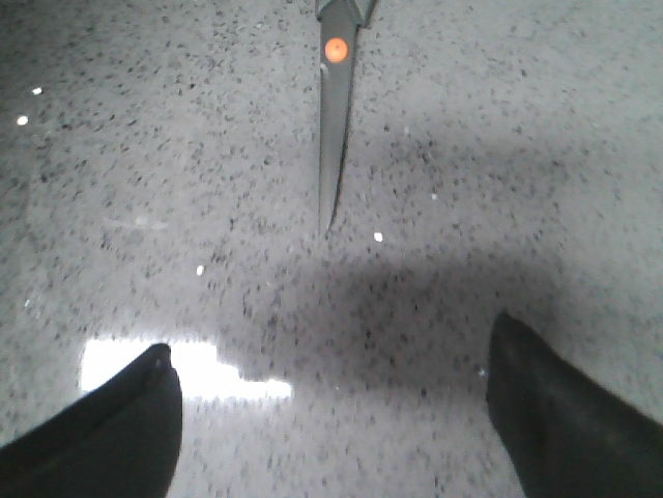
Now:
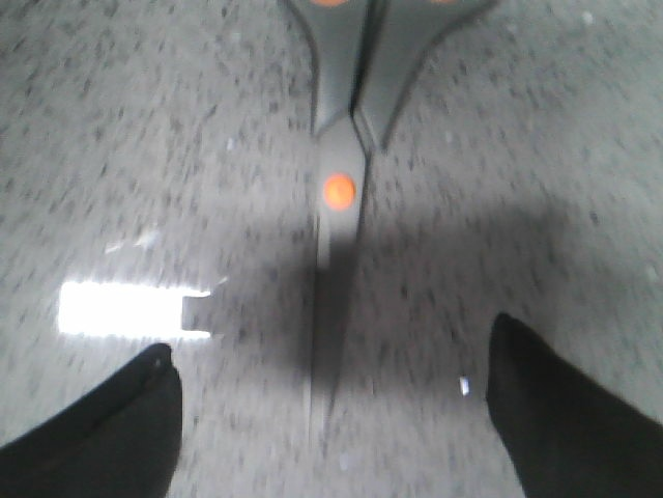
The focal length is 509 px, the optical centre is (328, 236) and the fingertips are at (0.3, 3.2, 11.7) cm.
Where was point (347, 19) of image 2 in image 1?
out of view
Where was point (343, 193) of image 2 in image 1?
[339, 50]
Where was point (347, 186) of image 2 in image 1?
[342, 45]
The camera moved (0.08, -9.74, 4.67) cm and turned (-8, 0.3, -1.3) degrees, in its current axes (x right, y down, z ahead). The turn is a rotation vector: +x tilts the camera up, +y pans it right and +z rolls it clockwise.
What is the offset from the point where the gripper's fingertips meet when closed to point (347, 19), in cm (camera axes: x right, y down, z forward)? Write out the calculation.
In image 1: out of view, so can't triangulate
Depth by eye ≈ 15.7 cm
Right of the camera = (x - centre x) · depth / focal length = (347 - 328) · 15.7 / 509 = 0.6 cm
Down from the camera = (y - centre y) · depth / focal length = (19 - 236) · 15.7 / 509 = -6.7 cm
From the fingertips = (right, down, depth) - fingertips = (0.6, -6.7, 15.7) - (0.3, 3.2, 11.7) = (0.3, -9.9, 4.0) cm
Between the fingers? no
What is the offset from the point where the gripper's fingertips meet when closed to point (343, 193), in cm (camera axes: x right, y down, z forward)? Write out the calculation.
In image 1: (339, 50)
Lens distortion: small
Without the rotation = (339, 50) rotated by (8, -0.3, 1.3) degrees = (342, -35)
Shift in y = -35 - 193 = -228 px
Pixels from centre = -35 - 236 = -271 px
Depth = (focal length · move down - pixels from centre · move ahead) / shift = (509 · (-9.74) - (-271) · 4.67) / (-228) = (-4957.66 - (-1265.57)) / (-228) = -3692.09 / (-228) = 16.2 cm
Right of the camera = (x - centre x) · depth / focal length = (343 - 328) · 16.2 / 509 = 0.5 cm
Down from the camera = (y - centre y) · depth / focal length = (193 - 236) · 16.2 / 509 = -1.4 cm
From the fingertips = (right, down, depth) - fingertips = (0.5, -1.4, 16.2) - (0.3, 3.2, 11.7) = (0.2, -4.6, 4.5) cm
Between the fingers? no
